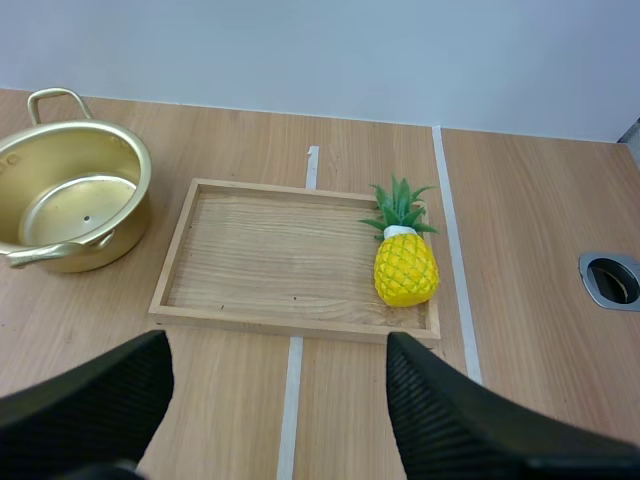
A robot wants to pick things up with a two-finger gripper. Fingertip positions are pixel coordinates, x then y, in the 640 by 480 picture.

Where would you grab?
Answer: [[362, 249], [446, 240]]

